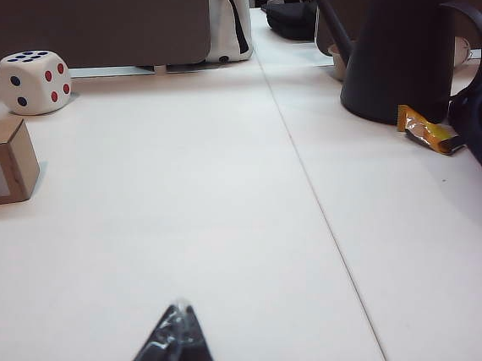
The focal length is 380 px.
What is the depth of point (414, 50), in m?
0.471
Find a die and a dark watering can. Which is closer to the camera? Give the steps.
Die: at (33, 81), depth ≈ 56.2 cm
Dark watering can: at (402, 47), depth ≈ 47.6 cm
Compare the depths: 47.6 < 56.2
Closer to the camera: dark watering can
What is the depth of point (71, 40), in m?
0.702
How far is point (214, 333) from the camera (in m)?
0.254
